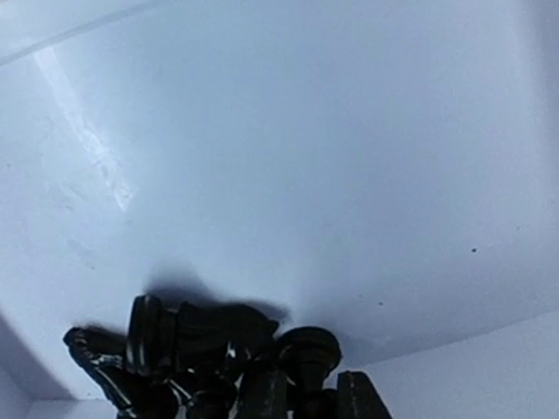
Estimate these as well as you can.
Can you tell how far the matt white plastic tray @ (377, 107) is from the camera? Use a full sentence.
Along the camera's viewing axis, the matt white plastic tray is 78 millimeters out.
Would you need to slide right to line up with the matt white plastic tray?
Yes
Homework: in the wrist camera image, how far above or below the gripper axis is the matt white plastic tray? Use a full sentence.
In the end effector frame, the vertical misalignment between the approach axis and the matt white plastic tray is 61 millimeters up.
